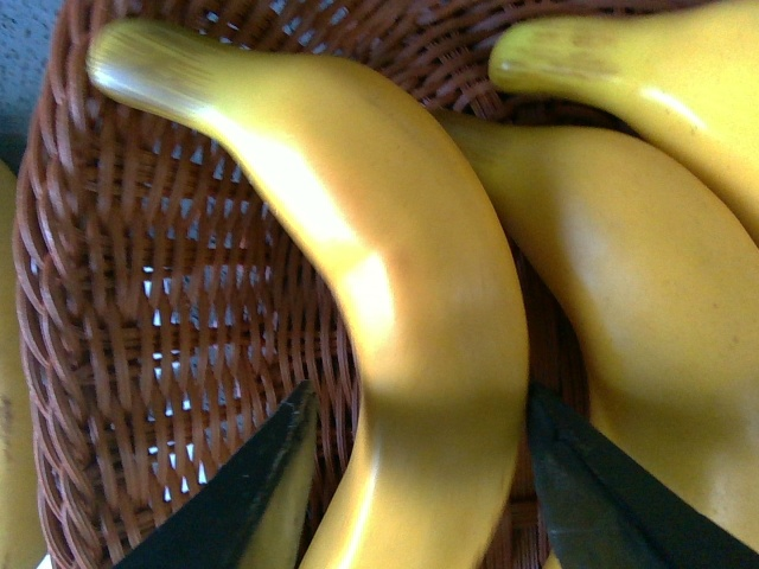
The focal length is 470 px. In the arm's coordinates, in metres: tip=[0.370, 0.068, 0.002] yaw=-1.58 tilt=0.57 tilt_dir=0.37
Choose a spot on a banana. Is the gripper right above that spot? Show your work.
Banana: pixel (370, 186)
Where the gripper would land: (417, 396)
Offset right in the image ≈ -0.006 m
Offset up in the image ≈ 0.041 m
Image right, in the arm's axes = (cos(yaw), sin(yaw)) = (cos(-1.58), sin(-1.58)) = (-0.009, -1.000)
Image up, in the arm's axes = (-sin(yaw), cos(yaw)) = (1.000, -0.009)
Move = offset right * image right + offset up * image up = -0.006 * (-0.009, -1.000) + 0.041 * (1.000, -0.009) = (0.041, 0.006) m
New position = tip + move = (0.370, 0.068) + (0.041, 0.006) = (0.411, 0.074) m
Distance to move = sqrt(0.041^2 + 0.006^2) = 0.041 m
Lined up (within 0.02 m)? 0.041 >= 0.02, so no
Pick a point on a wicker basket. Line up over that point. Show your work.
Wicker basket: pixel (174, 313)
Where the gripper would land: (417, 396)
Offset right in the image ≈ -0.070 m
Offset up in the image ≈ 0.015 m
Image right, in the arm's axes = (cos(yaw), sin(yaw)) = (cos(-1.58), sin(-1.58)) = (-0.009, -1.000)
Image up, in the arm's axes = (-sin(yaw), cos(yaw)) = (1.000, -0.009)
Move = offset right * image right + offset up * image up = -0.070 * (-0.009, -1.000) + 0.015 * (1.000, -0.009) = (0.016, 0.070) m
New position = tip + move = (0.370, 0.068) + (0.016, 0.070) = (0.386, 0.138) m
Distance to move = sqrt(0.016^2 + 0.070^2) = 0.072 m
Lined up already (within 0.02 m)? 0.072 >= 0.02, so no
